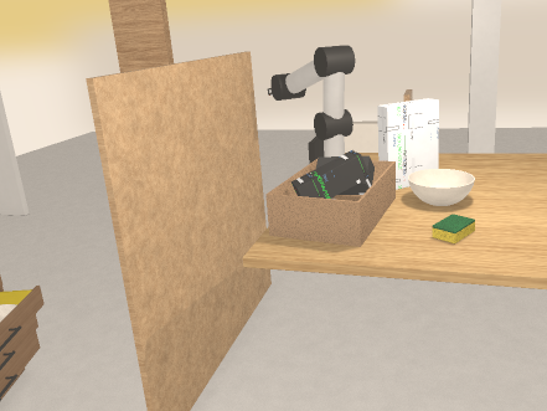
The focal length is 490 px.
<question>Depth estimate for the sponge at [453, 229], please. (Unit: m) Leave out the unit.</question>
<answer>1.21</answer>
<question>what is distance of the bowl at [440, 180] to the camera
(Unit: m) Leave out the unit.</question>
<answer>1.55</answer>
<question>Which one is closer to the lens, the box at [409, 137] or point [362, 171], in this image?</question>
<answer>point [362, 171]</answer>
